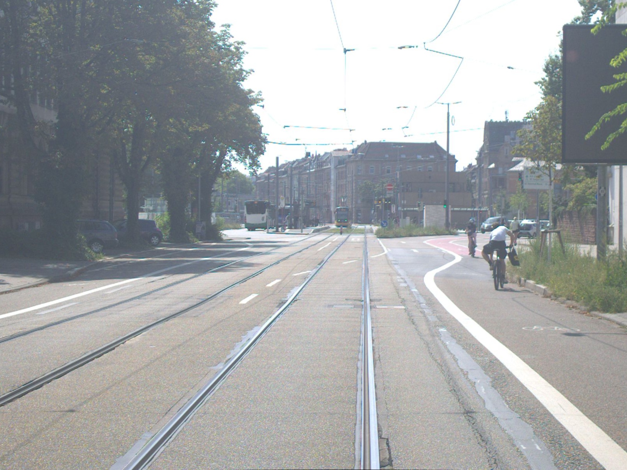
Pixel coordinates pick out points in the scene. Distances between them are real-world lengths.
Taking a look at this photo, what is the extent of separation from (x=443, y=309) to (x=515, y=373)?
964cm

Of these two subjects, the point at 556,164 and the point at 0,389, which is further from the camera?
the point at 556,164

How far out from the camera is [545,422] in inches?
403

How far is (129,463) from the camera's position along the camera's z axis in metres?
8.49

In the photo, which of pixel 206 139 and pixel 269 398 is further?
pixel 206 139

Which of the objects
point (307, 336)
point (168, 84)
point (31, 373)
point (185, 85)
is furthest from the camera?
point (185, 85)

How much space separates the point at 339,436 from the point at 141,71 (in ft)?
142

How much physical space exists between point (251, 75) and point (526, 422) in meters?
69.3

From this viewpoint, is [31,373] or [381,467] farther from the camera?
[31,373]

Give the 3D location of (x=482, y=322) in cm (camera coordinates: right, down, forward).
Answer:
(254, 131, 2020)

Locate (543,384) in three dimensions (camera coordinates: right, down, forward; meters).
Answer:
(2.17, 1.40, 12.64)

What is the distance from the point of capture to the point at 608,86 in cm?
2974

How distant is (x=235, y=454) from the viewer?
8851mm

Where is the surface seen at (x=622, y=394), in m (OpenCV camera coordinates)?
(2.77, 1.42, 11.97)

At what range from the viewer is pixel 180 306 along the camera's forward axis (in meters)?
23.2

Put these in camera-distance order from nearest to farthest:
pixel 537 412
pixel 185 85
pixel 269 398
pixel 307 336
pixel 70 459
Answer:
pixel 70 459 < pixel 537 412 < pixel 269 398 < pixel 307 336 < pixel 185 85

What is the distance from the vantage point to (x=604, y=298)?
24024 mm

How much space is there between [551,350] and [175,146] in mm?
52824

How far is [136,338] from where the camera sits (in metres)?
17.1

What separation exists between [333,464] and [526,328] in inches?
451

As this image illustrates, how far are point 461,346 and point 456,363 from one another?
2.05 meters

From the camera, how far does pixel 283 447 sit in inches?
358

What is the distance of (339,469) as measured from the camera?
8.30 m
